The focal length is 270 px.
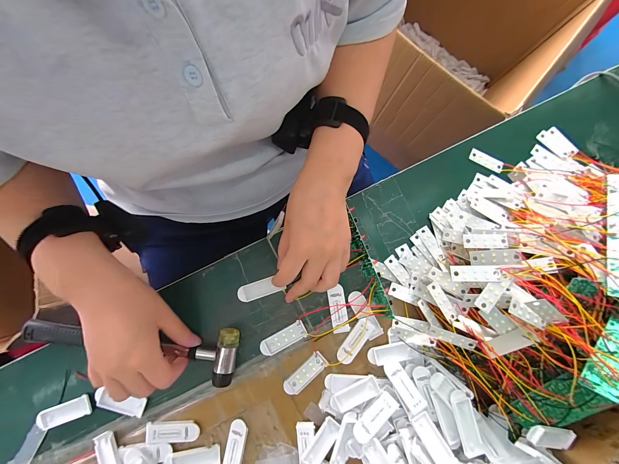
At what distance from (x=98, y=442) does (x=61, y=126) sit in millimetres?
334

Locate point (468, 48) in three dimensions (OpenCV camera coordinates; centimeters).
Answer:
(69.9, -80.7, 116.6)

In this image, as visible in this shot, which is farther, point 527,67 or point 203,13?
point 527,67

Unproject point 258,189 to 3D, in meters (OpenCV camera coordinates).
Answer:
(-0.074, -0.061, 0.382)

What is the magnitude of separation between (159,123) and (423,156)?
0.802m

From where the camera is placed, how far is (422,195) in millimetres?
350

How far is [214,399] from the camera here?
0.308 metres

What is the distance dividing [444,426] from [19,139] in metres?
0.442

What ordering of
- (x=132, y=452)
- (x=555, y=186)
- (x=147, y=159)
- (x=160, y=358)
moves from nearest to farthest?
1. (x=147, y=159)
2. (x=160, y=358)
3. (x=132, y=452)
4. (x=555, y=186)

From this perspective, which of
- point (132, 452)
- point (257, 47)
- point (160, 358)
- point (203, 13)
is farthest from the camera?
point (132, 452)

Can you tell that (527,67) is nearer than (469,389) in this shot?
No

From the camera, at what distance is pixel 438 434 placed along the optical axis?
279 millimetres

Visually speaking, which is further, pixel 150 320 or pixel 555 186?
pixel 555 186

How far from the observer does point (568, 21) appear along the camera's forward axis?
0.799 m

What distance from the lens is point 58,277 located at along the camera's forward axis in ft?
0.770

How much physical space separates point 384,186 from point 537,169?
202 millimetres

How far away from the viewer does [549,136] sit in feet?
1.198

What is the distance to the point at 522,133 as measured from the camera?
37.1 centimetres

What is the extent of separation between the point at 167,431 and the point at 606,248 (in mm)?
508

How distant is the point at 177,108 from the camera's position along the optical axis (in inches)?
7.72

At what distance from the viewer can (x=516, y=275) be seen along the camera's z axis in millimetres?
262

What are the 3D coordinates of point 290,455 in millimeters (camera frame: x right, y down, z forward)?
(-22, 254, 301)

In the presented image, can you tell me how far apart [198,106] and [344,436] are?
35.8 cm
